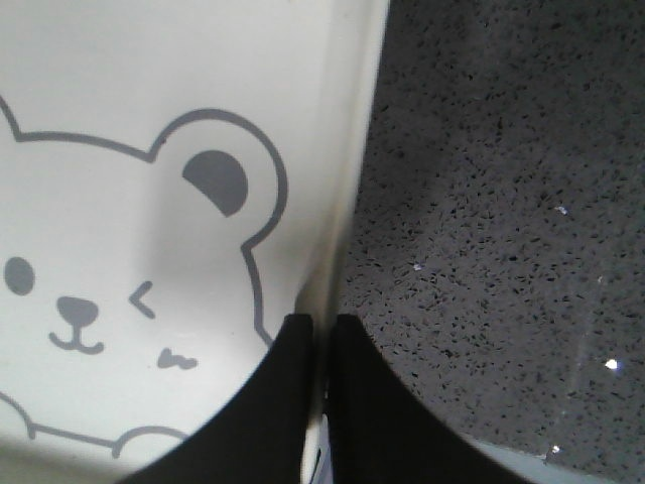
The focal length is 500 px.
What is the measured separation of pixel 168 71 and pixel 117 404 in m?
0.095

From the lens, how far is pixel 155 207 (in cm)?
13.4

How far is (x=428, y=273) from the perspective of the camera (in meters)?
0.219

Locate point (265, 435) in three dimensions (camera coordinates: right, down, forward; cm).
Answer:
(-0.8, 2.9, 6.9)

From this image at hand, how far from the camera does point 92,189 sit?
0.136m

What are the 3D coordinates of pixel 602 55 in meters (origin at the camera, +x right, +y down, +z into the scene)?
(0.112, -0.068, 0.203)

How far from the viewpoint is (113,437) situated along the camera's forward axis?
0.146 metres

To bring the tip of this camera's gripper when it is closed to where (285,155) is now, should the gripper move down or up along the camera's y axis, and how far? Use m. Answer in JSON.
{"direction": "up", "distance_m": 0.048}

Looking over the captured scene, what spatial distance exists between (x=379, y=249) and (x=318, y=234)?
0.093 metres

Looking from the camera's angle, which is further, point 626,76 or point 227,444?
point 626,76

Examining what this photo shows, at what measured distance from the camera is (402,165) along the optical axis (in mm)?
216

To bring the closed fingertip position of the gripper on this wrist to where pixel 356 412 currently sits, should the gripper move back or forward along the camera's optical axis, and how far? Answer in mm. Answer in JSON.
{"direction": "back", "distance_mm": 44}

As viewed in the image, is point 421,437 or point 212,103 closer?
point 421,437

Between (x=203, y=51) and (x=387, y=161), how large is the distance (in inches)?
4.24

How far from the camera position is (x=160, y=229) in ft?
0.442

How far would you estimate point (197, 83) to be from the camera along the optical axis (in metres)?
0.129

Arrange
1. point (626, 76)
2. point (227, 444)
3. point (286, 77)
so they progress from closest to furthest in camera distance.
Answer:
point (227, 444) → point (286, 77) → point (626, 76)

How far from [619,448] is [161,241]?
0.212 m

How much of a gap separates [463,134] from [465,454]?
0.548 feet

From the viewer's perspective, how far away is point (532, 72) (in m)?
0.207

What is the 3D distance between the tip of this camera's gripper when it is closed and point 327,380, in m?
0.012

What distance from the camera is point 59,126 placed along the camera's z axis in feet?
0.440

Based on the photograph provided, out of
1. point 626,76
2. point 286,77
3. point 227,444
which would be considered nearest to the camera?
point 227,444

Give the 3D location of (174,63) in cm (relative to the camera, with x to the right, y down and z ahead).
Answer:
(-3.8, -4.2, 12.9)

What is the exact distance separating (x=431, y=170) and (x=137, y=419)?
146mm

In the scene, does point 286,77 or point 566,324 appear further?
point 566,324

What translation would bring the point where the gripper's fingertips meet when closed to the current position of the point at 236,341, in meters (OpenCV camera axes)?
(-0.024, 0.002, 0.016)
